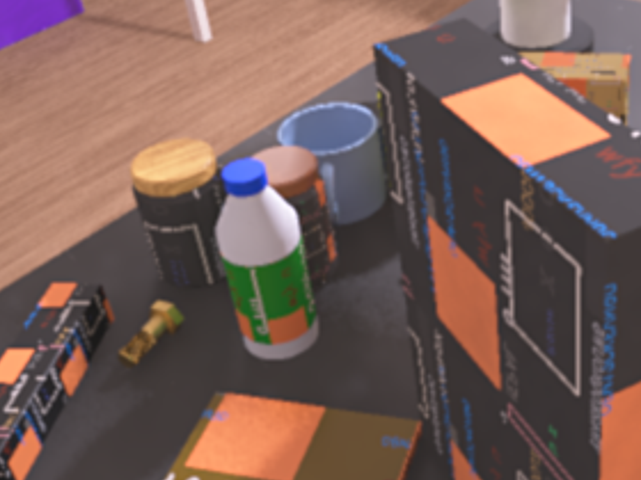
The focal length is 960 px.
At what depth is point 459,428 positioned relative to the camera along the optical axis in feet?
1.87

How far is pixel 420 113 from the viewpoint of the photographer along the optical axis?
455 millimetres

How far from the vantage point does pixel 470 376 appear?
1.693ft

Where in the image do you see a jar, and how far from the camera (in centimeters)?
(181, 211), 77.8 centimeters

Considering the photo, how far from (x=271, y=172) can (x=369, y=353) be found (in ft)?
0.53

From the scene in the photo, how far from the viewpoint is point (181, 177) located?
30.20 inches

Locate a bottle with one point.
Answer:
(266,266)

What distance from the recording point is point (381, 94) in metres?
0.50

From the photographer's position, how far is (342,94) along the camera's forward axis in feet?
3.56

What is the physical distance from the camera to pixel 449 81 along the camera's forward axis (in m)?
0.44

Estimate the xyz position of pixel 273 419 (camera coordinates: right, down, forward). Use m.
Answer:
(-0.032, 0.126, 0.677)

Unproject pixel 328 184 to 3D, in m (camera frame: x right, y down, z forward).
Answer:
(0.008, -0.048, 0.818)

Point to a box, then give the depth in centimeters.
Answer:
(555,328), 39.2 centimeters

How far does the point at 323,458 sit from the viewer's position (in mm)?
640
